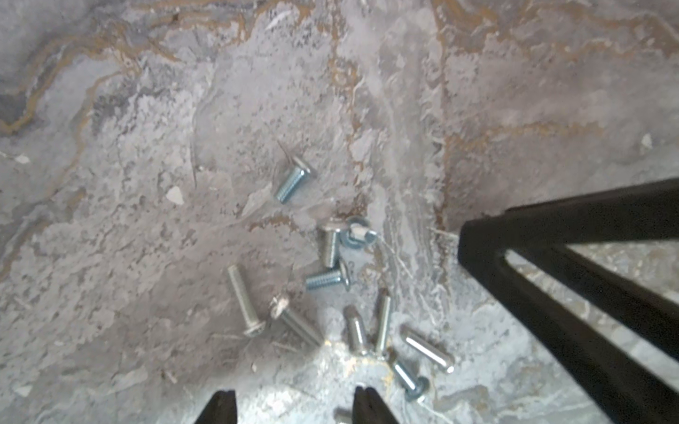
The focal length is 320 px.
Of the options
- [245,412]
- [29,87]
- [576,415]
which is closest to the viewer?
[29,87]

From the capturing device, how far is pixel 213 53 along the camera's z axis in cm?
9.7

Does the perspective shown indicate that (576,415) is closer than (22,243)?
No

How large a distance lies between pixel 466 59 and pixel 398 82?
2.8 cm

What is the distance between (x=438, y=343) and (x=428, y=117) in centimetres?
8.1

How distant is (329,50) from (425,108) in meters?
0.040

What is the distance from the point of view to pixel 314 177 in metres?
0.110

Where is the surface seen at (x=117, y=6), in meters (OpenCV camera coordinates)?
(-0.067, -0.058, 0.088)

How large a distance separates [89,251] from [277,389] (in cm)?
7.6

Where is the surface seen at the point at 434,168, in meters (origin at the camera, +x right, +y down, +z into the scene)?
(0.034, -0.015, 0.124)

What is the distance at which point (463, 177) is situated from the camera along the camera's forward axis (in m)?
0.128

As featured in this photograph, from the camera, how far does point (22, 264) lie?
0.083m

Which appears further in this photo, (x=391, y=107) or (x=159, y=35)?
(x=391, y=107)

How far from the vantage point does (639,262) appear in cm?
15.7

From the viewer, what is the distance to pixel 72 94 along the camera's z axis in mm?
85

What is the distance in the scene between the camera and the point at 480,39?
0.126 metres

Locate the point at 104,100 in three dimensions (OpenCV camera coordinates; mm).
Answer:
(-72, -32, 88)

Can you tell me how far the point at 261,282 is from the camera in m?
0.106

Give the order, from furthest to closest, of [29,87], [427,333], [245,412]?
[427,333], [245,412], [29,87]

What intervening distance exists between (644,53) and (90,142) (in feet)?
0.694

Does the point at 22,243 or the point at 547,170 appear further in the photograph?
the point at 547,170

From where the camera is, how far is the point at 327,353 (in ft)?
0.377

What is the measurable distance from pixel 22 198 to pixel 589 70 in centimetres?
20.6
